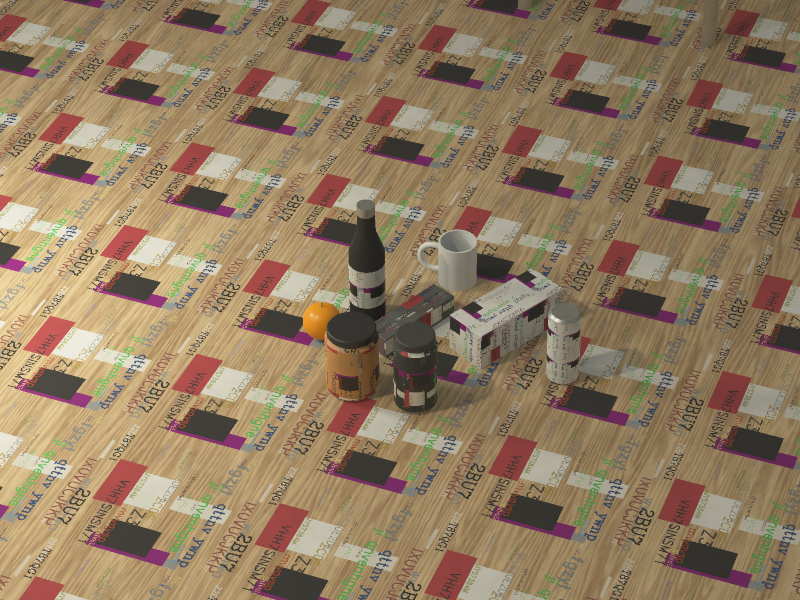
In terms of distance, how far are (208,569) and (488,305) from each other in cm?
68.3

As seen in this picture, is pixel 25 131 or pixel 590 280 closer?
pixel 590 280

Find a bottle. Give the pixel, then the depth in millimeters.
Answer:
[367, 265], 3711 millimeters

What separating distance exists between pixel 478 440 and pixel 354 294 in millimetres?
356

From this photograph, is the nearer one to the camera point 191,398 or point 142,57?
point 191,398

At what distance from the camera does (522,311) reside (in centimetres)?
371.1

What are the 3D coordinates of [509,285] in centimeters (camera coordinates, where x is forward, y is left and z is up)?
(376.4, -18.1, 2.4)

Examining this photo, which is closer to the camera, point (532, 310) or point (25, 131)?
point (532, 310)

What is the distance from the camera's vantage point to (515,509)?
3452 mm

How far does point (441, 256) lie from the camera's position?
151.06 inches

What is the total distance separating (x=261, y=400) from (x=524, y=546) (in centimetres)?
52.5

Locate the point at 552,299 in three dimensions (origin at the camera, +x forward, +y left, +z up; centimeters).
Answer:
(375.1, -25.1, 0.1)

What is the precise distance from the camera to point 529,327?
374.5 centimetres

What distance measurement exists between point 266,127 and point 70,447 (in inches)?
36.18

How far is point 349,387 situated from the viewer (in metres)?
3.623

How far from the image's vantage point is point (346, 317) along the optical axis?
11.866 ft

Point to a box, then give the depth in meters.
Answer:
[414,310], 3.765 meters

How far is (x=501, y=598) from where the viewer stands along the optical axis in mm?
3309

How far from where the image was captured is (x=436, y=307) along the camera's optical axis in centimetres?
377.2
